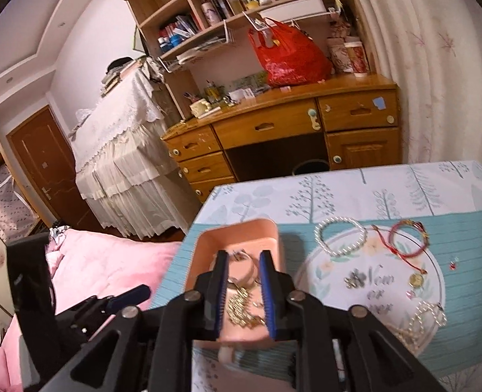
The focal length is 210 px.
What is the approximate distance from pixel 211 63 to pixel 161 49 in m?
0.37

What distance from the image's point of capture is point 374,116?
643mm

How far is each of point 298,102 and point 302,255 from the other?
0.67 m

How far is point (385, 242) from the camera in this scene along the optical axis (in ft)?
0.73

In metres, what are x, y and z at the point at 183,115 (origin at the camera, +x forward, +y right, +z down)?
(1.217, -0.370, -0.521)

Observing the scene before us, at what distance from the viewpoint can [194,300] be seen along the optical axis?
72 mm

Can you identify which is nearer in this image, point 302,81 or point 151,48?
point 302,81

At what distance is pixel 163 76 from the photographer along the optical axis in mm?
1036

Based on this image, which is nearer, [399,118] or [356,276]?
[356,276]

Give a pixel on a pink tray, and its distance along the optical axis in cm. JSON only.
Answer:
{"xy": [243, 226], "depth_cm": 30.8}

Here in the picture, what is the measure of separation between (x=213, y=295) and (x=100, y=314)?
155 millimetres

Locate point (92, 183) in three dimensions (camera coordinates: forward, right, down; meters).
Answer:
(1.544, -1.379, -0.128)

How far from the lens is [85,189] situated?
1.69m

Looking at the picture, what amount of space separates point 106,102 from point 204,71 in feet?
2.60

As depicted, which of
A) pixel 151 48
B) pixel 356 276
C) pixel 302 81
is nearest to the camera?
pixel 356 276

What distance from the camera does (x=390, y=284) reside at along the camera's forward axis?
0.18 metres

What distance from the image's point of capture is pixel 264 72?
1157 millimetres

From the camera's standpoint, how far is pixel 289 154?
4.063 ft

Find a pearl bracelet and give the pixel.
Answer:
(339, 240)

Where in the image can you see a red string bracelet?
(407, 241)
